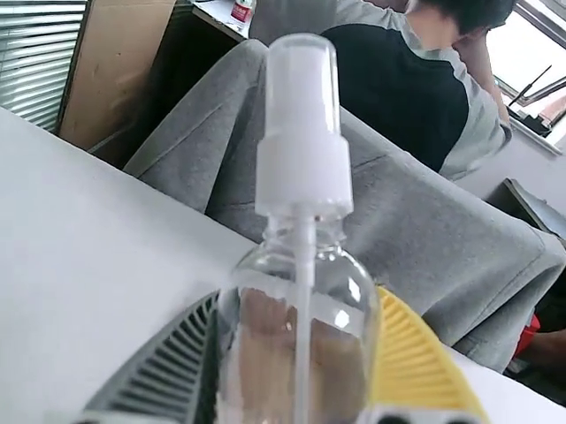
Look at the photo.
If you stretched a string from the surface at (x=238, y=123) straight to the surface at (x=217, y=306), how long would it be, in centimeters? Roughly is fine.

About 39 cm.

Which is farther from the spot the photo was taken from, the surface at (x=423, y=336) or the surface at (x=503, y=311)?

The surface at (x=503, y=311).

From the camera, how far is the surface at (x=238, y=123), in centimeters? Roughly is fine.

About 47 cm.

Camera-to-surface at (x=238, y=61) range, in centimeters? Roughly is fine.

About 44 cm.

Work out how far the surface at (x=217, y=306) is from the camera's viewpoint. Give it in centimeters. Roughly is fine.

About 11 cm.

How far does the camera sit from the surface at (x=435, y=406), in centimeters? Roughly is fine.

About 8 cm.

